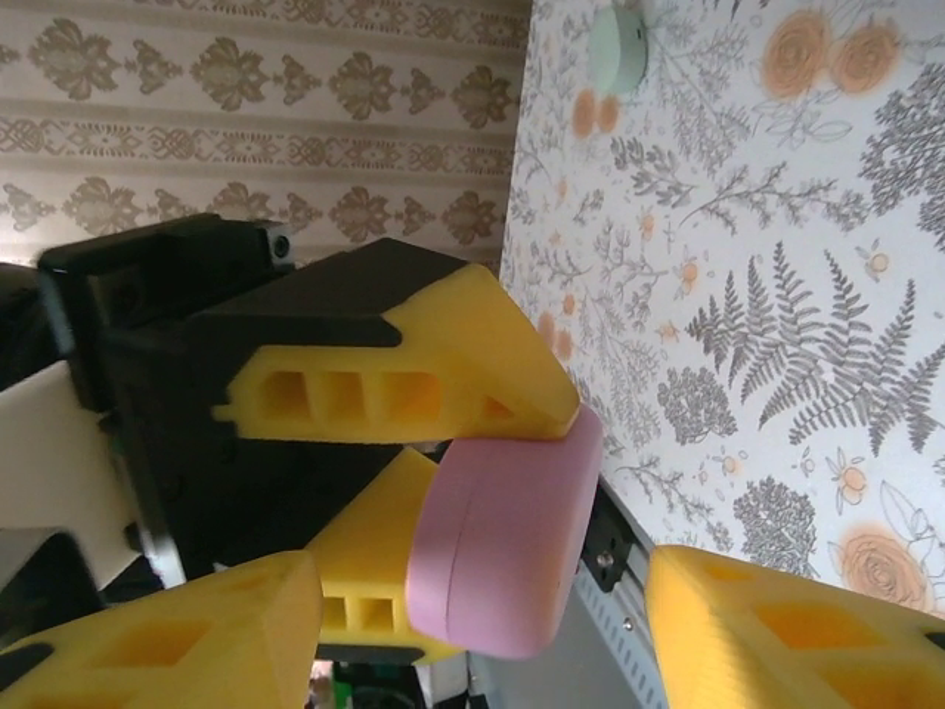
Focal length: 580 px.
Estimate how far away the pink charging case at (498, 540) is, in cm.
10.2
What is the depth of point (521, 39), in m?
0.649
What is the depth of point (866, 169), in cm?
25.4
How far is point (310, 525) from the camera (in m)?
0.141
